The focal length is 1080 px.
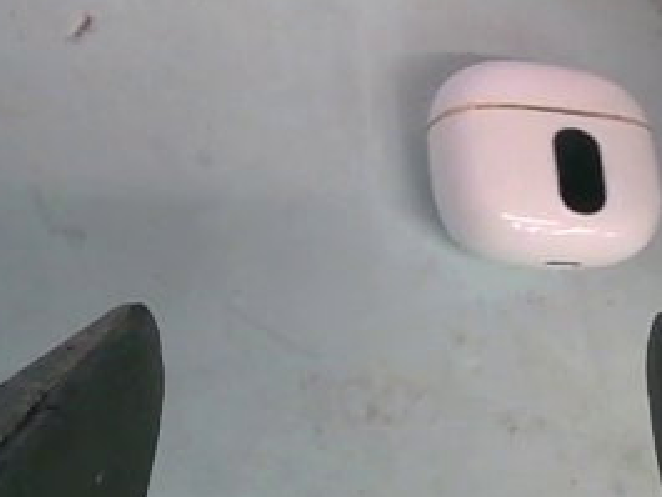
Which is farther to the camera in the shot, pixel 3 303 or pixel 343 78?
pixel 343 78

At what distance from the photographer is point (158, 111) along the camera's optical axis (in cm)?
21.7

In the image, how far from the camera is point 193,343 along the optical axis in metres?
0.204

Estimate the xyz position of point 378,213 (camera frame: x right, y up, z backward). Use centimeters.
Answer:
(1.0, 0.8, -22.7)

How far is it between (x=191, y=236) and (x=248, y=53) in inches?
1.74

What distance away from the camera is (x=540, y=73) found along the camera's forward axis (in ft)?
0.749

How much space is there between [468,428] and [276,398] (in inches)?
1.61

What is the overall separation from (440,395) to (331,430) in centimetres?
2.5

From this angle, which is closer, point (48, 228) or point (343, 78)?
point (48, 228)

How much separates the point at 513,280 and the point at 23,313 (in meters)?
0.102

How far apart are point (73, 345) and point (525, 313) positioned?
12.2cm

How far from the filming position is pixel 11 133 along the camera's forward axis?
0.672 ft

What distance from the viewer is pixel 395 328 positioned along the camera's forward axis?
0.220 m

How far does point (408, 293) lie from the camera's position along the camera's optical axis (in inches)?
8.80

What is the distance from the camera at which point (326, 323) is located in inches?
8.45

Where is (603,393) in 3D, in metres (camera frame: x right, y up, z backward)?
(0.060, -0.032, -0.233)

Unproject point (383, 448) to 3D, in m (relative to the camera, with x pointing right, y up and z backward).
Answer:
(0.011, -0.039, -0.210)

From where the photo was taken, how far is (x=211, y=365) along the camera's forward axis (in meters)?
0.203

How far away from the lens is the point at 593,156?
223 mm

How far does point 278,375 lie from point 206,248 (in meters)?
0.028
